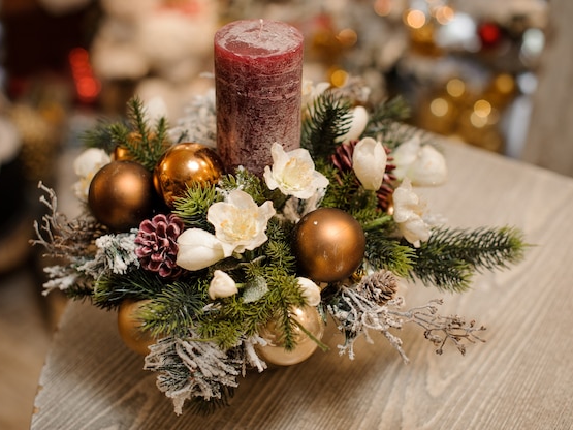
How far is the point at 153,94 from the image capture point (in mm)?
1676

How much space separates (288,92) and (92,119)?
1.34 m

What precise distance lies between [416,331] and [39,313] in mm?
1119

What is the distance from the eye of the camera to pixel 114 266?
2.10 feet

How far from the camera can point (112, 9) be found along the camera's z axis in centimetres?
166

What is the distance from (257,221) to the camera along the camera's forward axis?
2.02ft

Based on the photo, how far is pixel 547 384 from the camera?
0.73 m

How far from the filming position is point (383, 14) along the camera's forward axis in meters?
1.68

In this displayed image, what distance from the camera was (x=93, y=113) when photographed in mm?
1952

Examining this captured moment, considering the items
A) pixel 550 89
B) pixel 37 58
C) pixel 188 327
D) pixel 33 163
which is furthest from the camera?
pixel 37 58

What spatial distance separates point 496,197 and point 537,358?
0.30 metres

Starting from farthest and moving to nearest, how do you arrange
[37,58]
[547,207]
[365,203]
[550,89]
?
[37,58]
[550,89]
[547,207]
[365,203]

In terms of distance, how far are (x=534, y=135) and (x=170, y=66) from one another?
0.92 meters

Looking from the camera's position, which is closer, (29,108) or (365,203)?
(365,203)

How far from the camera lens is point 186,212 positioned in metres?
0.63

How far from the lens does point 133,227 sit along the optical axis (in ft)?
2.28

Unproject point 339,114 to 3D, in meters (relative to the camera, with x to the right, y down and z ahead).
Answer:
(0.06, -0.11, 0.70)

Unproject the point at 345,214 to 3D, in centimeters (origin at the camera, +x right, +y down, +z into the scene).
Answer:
(6, 0, 65)

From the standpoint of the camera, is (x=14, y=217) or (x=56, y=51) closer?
(x=14, y=217)

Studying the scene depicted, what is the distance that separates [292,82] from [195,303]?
0.80ft

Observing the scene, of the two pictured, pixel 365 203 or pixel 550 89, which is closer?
pixel 365 203

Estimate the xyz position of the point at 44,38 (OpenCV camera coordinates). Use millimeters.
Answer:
(-822, -599, 2150)

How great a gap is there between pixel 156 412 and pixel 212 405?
7 cm
